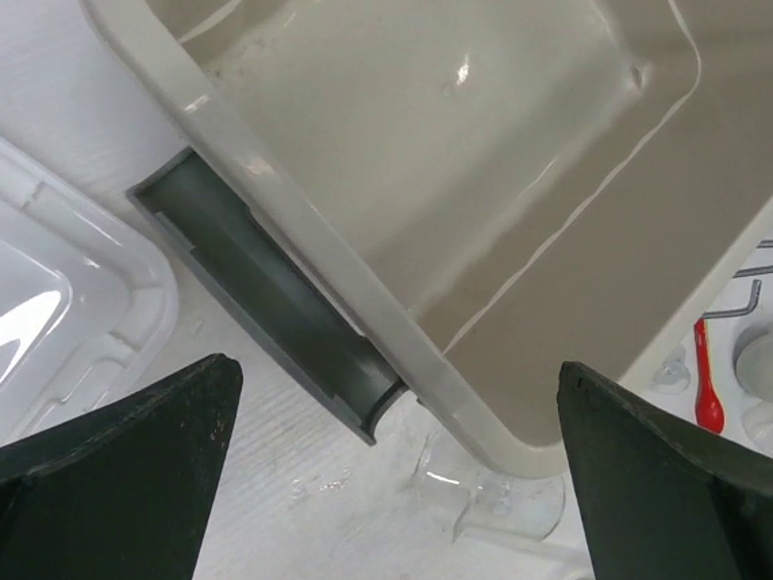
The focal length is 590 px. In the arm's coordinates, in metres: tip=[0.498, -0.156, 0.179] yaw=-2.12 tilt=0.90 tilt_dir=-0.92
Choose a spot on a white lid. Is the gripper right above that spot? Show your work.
White lid: pixel (11, 291)
Going straight down, the gripper lands at: (342, 348)
Error right in the picture ≈ -0.113 m
Error up in the picture ≈ 0.015 m
Picture right, in the arm's axes = (cos(yaw), sin(yaw)) = (cos(-2.12), sin(-2.12)) = (-0.522, -0.853)
Picture up, in the arm's axes = (-sin(yaw), cos(yaw)) = (0.853, -0.522)
Move = error right · picture right + error up · picture up = -0.113 · (-0.522, -0.853) + 0.015 · (0.853, -0.522) = (0.072, 0.089) m
Goal = tip + move = (0.498, -0.156) + (0.072, 0.089) = (0.570, -0.067) m
Length of the move = √(0.072² + 0.089²) = 0.114 m
Lined up (within 0.02 m)? 0.114 ≥ 0.02, so no
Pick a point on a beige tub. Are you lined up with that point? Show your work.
Beige tub: pixel (520, 148)
Going straight down, the gripper lands at: (342, 348)
Error right in the picture ≈ 0.145 m
Error up in the picture ≈ 0.098 m
Picture right, in the arm's axes = (cos(yaw), sin(yaw)) = (cos(-2.12), sin(-2.12)) = (-0.522, -0.853)
Picture up, in the arm's axes = (-sin(yaw), cos(yaw)) = (0.853, -0.522)
Move = error right · picture right + error up · picture up = 0.145 · (-0.522, -0.853) + 0.098 · (0.853, -0.522) = (0.008, -0.175) m
Goal = tip + move = (0.498, -0.156) + (0.008, -0.175) = (0.506, -0.331) m
Length of the move = √(0.008² + (-0.175)²) = 0.175 m
Lined up (within 0.02 m)? 0.175 ≥ 0.02, so no
